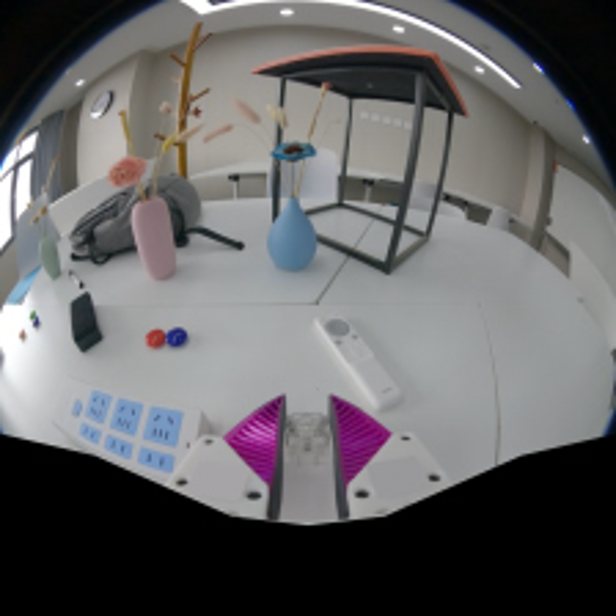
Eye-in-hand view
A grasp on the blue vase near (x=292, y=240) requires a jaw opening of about 8 centimetres.
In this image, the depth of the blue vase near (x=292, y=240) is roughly 40 centimetres.
